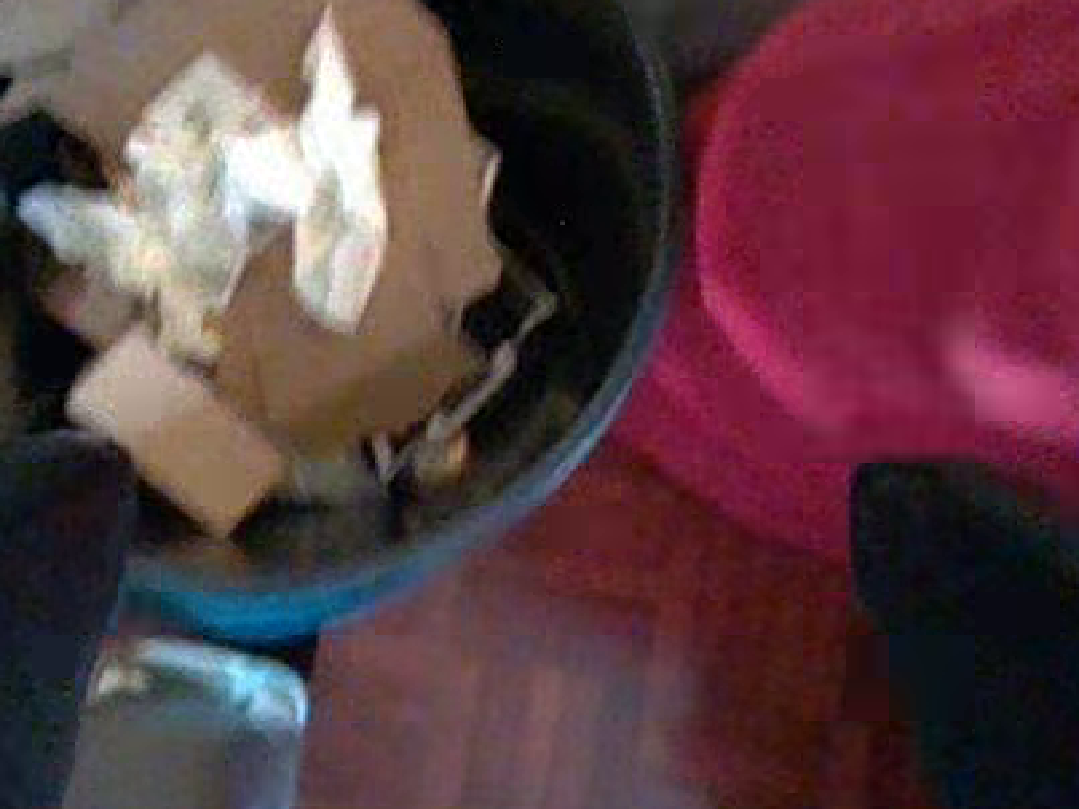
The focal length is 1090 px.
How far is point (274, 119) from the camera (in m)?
0.446
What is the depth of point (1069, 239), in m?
0.218
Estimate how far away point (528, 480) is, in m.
0.345
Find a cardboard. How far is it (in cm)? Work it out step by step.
Position in the image: (188, 446)
Opposite edges: (93, 361), (259, 501)
Size in the image = sqrt((259 - 93)^2 + (501 - 361)^2) = 217 px
Real size: about 8.1 cm
Depth = focal length * real size / size in the image = 1090 * 8.1 / 217 = 40.7 cm
